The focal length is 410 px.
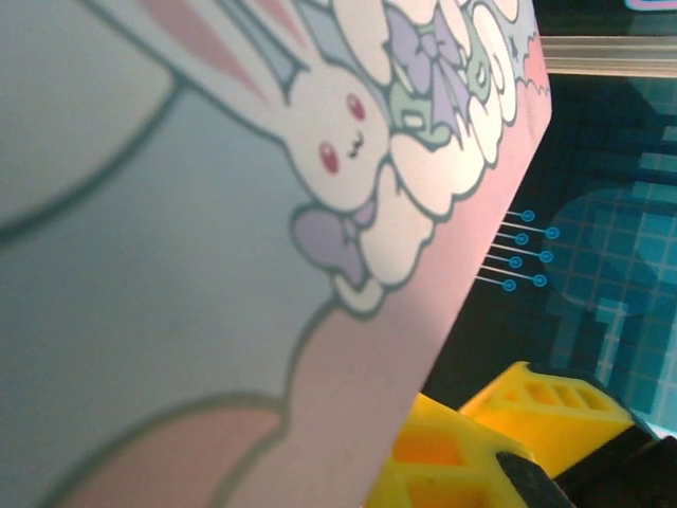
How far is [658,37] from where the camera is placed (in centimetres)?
56.8

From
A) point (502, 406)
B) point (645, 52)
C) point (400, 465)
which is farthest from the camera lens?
point (645, 52)

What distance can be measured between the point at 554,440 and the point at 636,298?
53.7cm

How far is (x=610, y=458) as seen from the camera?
152 millimetres

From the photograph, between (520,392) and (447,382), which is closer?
(520,392)

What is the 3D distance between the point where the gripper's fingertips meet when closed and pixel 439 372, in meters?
0.606

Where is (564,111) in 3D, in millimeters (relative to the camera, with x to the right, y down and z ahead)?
(355, -223, 641)

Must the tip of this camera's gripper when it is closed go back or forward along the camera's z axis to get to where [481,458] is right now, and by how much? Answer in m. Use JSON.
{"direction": "back", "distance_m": 0.033}

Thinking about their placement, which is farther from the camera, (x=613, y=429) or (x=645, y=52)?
(x=645, y=52)

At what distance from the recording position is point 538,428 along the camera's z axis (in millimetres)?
139

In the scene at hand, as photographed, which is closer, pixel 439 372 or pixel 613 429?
pixel 613 429

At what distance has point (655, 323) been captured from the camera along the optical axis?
1.802ft

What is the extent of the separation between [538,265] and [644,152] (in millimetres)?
215

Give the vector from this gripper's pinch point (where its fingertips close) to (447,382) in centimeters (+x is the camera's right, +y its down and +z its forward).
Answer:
(17.2, 17.0, 55.5)

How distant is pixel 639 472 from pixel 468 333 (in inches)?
19.93

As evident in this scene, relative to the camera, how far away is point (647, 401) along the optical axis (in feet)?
1.766

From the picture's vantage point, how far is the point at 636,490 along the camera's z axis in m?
0.150

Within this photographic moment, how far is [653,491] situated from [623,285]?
0.515 metres

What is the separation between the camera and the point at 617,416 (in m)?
0.144

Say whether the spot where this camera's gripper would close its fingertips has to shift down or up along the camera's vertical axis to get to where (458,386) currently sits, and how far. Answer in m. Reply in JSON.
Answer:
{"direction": "down", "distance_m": 0.174}

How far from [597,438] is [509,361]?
51.0 cm

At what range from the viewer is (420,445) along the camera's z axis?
6.8 cm

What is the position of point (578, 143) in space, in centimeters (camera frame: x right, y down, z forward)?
(36.7, -16.8, 62.5)

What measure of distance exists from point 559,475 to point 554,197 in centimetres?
56.1

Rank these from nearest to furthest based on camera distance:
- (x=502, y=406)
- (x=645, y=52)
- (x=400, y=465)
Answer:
1. (x=400, y=465)
2. (x=502, y=406)
3. (x=645, y=52)

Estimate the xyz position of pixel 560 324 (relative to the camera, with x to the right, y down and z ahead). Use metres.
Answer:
(0.324, 0.104, 0.597)

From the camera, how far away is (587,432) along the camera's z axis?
0.469 ft
